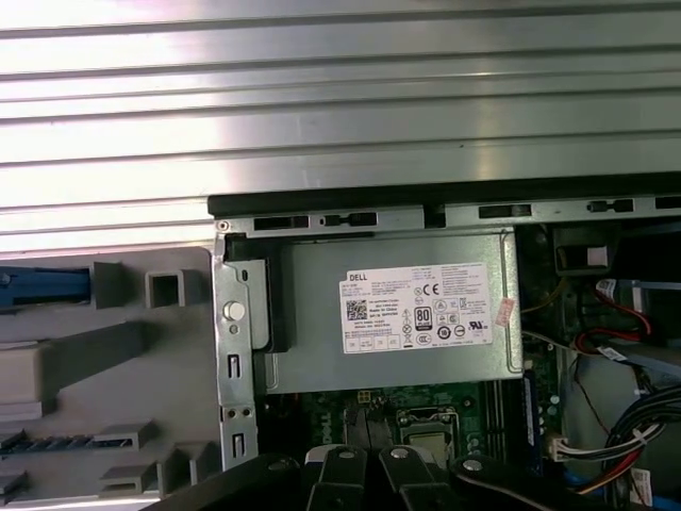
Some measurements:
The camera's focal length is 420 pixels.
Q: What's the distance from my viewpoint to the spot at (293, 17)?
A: About 37.8 cm.
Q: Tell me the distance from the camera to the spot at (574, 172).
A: About 38.0 cm.
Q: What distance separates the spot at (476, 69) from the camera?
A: About 38.1 cm.
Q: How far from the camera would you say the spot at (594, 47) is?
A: About 38.2 cm.
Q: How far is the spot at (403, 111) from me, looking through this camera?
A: About 37.9 cm.
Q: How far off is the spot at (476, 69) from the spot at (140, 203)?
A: About 32.5 cm.
